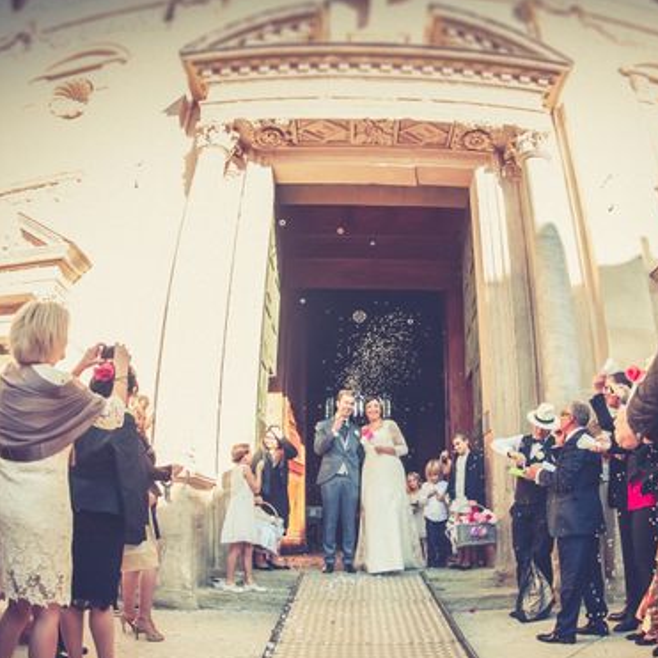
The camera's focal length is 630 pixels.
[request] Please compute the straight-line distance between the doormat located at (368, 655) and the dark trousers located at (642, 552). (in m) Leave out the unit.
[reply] 2.34
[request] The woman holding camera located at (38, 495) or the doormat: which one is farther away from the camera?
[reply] doormat
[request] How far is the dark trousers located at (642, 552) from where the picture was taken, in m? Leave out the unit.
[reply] 4.56
